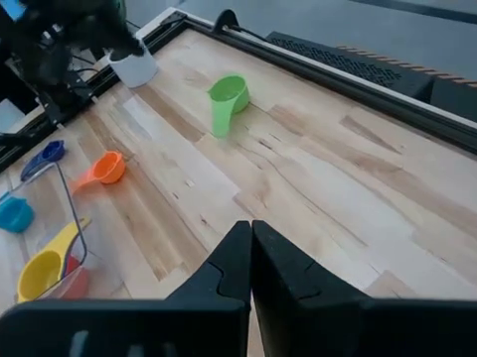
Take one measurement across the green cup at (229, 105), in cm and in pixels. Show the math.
Real size ≈ 6.8 cm
Opposite edges: (212, 107), (248, 104)
Size in the image = √((248 - 212)² + (107 - 104)²) = 36 px
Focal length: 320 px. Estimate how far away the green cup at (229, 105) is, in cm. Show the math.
Distance from the camera = focal length × real size / size in the image = 320 × 6.8 / 36 = 60.4 cm
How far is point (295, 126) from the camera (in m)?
0.529
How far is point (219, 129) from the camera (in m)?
0.554
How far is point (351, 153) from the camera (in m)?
0.462
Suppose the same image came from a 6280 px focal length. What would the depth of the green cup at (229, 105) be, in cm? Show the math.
Distance from the camera = focal length × real size / size in the image = 6280 × 6.8 / 36 = 1186.2 cm
